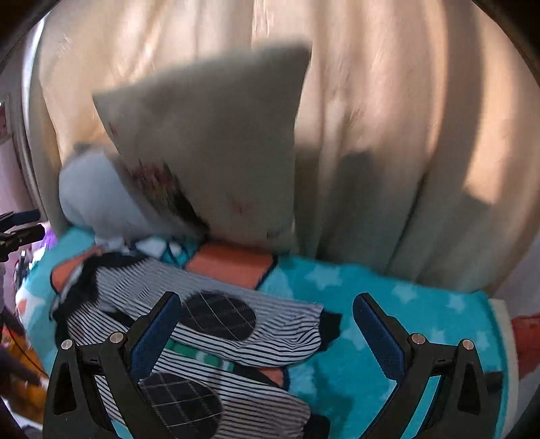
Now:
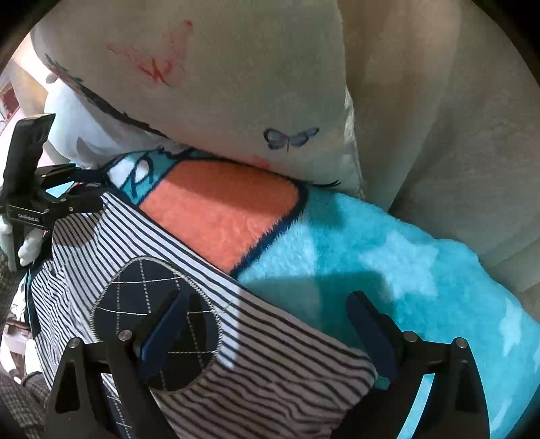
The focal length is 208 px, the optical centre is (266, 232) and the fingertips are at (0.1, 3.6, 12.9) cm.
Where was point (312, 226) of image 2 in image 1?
[283, 269]
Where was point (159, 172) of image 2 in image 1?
[191, 251]
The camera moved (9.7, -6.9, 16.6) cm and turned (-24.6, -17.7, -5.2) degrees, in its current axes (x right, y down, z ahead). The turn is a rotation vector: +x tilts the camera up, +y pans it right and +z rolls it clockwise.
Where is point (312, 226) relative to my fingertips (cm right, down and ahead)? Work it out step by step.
In image 1: (283, 269)
Lens distortion: small
With the camera's turn undone = (283, 269) rotated by (24.6, 17.7, 5.2) degrees = (354, 182)
Shift in y = 182 - 226 = -44 px
Pixels from centre = 182 - 232 = -50 px
Depth = (focal length * move down - pixels from centre * move ahead) / shift = (208 * (-6.9) - (-50) * 16.6) / (-44) = (-1435.2 - (-830)) / (-44) = -605.2 / (-44) = 13.8 cm
Right of the camera = (x - centre x) * depth / focal length = (312 - 266) * 13.8 / 208 = 3.1 cm
Down from the camera = (y - centre y) * depth / focal length = (226 - 232) * 13.8 / 208 = -0.4 cm
From the fingertips = (right, down, depth) - fingertips = (3.1, -0.4, 13.8) - (0.1, 3.6, 12.9) = (3.0, -4.0, 0.9) cm
If I closed now, would that point be between the fingertips? no
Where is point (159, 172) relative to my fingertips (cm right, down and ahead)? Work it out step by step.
In image 1: (191, 251)
Lens distortion: too large to triangulate
Depth by eye ~ 19.8 cm
Right of the camera ~ -11.6 cm
Down from the camera ~ -6.6 cm
From the fingertips = (right, down, depth) - fingertips = (-11.6, -6.6, 19.8) - (0.1, 3.6, 12.9) = (-11.7, -10.2, 6.9) cm
If I closed now, would that point be between the fingertips? no
